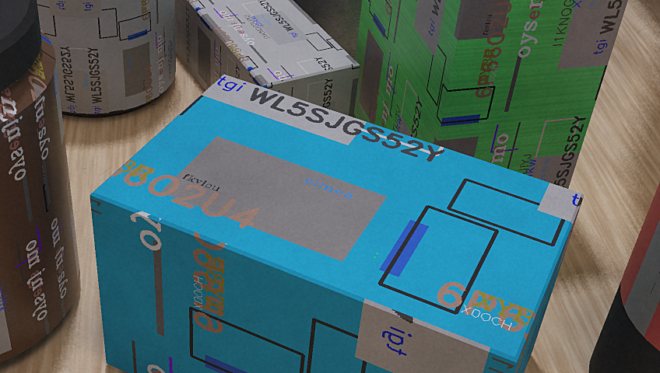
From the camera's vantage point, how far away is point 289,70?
39.3 centimetres

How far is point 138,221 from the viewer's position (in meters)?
0.262

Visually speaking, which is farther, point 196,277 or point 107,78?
point 107,78

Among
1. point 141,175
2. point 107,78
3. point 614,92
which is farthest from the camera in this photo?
point 614,92

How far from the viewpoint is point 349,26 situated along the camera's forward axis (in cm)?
45.7

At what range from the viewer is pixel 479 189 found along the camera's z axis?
28.1cm

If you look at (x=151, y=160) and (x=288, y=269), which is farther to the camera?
(x=151, y=160)

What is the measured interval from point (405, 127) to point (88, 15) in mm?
138

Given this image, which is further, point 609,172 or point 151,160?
point 609,172

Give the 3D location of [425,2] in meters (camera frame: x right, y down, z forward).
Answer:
(0.035, -0.067, 0.339)

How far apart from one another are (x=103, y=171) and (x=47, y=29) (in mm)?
63

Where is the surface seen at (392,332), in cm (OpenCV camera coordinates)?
(1.6, 3.8, 24.3)

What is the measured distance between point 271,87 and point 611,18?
5.38 inches

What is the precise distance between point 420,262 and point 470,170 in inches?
1.84

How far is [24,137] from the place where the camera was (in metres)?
0.264

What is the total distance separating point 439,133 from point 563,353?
0.090 meters

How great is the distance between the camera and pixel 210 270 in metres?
0.261

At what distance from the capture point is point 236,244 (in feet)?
0.831

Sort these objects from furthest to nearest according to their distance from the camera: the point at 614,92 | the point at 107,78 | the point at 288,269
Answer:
the point at 614,92 → the point at 107,78 → the point at 288,269

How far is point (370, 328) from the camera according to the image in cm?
24.6

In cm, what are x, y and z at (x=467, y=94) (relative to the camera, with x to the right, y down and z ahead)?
(4.9, -3.3, 33.2)

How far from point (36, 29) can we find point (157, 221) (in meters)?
0.065

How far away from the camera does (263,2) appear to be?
1.433 feet
